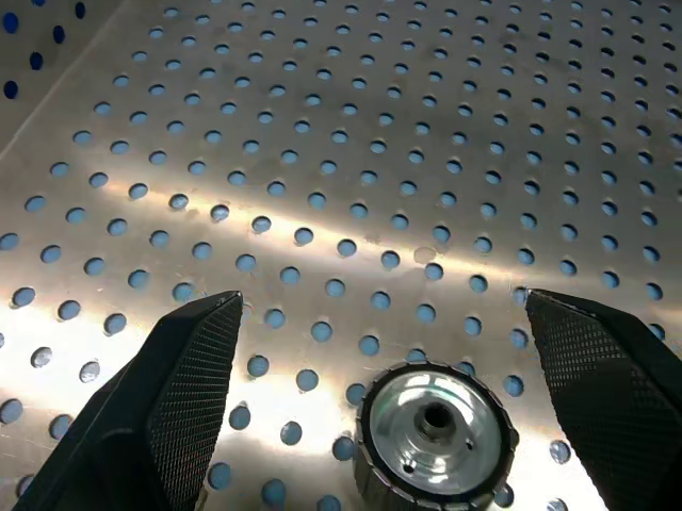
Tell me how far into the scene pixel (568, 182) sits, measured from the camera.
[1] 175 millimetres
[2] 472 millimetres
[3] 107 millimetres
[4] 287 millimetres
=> 1
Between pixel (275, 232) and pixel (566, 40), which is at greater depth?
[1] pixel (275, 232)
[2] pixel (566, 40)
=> 2
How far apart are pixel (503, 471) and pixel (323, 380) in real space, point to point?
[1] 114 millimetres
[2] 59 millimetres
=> 2
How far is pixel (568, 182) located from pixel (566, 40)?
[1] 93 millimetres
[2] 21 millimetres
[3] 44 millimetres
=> 1
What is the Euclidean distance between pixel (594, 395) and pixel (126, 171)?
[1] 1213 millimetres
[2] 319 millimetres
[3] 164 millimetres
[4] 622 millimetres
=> 3
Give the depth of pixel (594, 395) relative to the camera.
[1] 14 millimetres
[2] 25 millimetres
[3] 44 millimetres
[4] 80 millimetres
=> 4
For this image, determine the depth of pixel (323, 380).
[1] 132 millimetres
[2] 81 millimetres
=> 1
